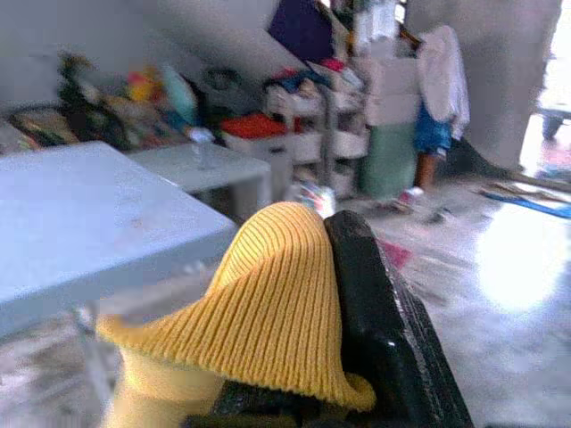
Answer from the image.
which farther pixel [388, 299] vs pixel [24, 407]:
Pixel [24, 407]
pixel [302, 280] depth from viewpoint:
6.5 centimeters
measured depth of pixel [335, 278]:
6.9 centimeters
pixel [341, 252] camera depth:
7.3 centimeters
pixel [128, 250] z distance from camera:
49.6 centimeters
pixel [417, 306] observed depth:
7.0 centimeters
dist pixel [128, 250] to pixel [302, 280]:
48.5 centimeters
